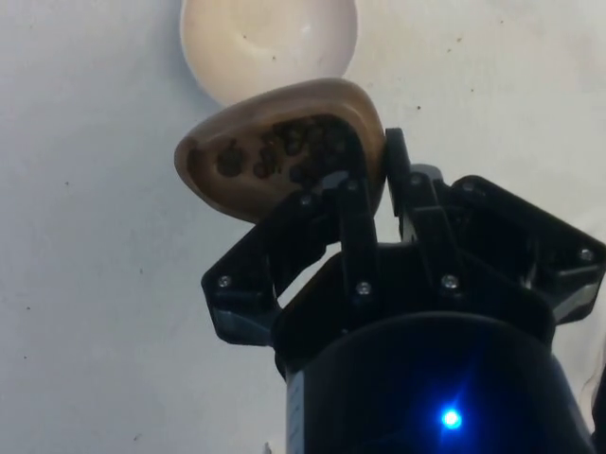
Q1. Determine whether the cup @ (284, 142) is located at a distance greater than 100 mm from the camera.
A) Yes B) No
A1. A) Yes

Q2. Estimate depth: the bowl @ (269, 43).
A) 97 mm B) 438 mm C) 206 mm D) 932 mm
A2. B) 438 mm

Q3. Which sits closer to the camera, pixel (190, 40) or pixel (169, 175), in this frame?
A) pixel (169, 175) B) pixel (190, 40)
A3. B) pixel (190, 40)

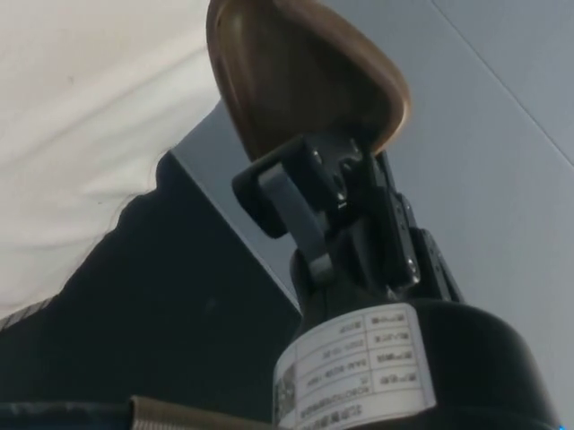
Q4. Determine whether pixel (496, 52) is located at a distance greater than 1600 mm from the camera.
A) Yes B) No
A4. B) No

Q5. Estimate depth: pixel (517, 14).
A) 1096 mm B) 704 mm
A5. A) 1096 mm

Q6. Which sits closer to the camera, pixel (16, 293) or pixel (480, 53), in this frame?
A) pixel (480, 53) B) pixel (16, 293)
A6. B) pixel (16, 293)

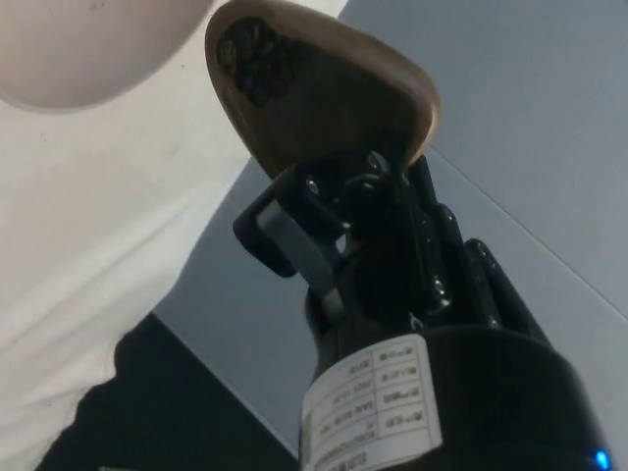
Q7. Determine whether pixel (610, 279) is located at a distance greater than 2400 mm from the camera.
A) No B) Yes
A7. A) No

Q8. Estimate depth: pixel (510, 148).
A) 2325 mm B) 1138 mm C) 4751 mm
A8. B) 1138 mm

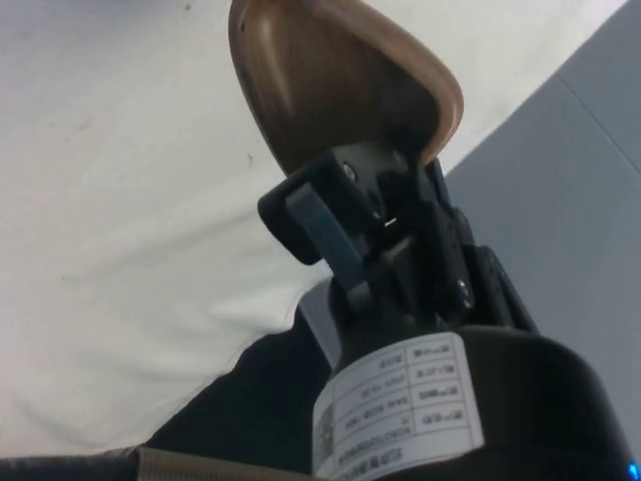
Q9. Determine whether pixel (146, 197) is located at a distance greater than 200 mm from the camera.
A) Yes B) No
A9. A) Yes

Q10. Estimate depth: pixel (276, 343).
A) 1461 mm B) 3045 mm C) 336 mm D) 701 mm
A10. A) 1461 mm

